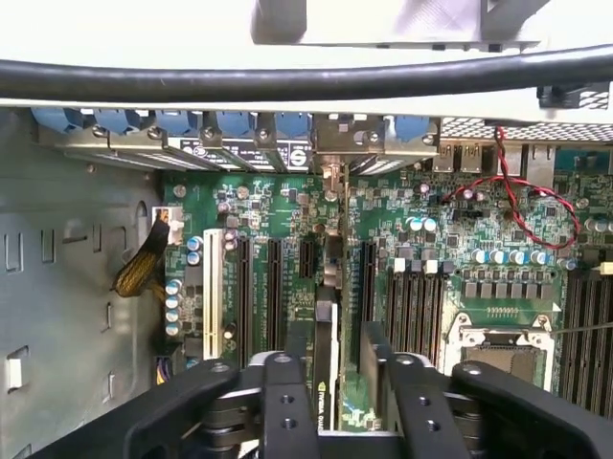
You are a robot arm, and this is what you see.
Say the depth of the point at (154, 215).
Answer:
226 mm
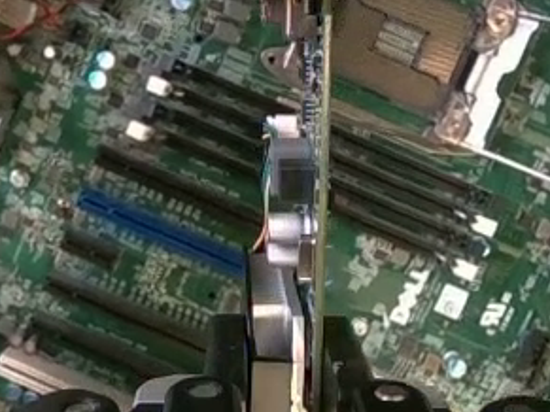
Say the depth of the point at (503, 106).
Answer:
320 mm
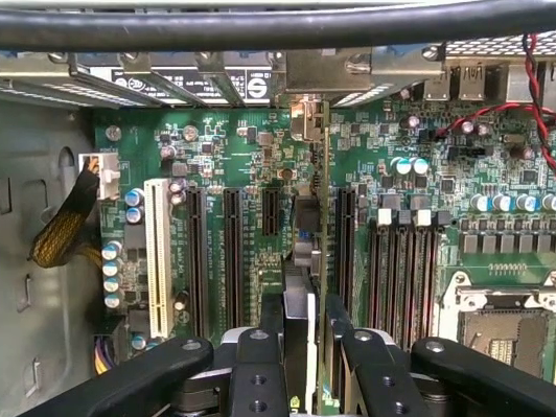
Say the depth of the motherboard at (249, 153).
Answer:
224 mm
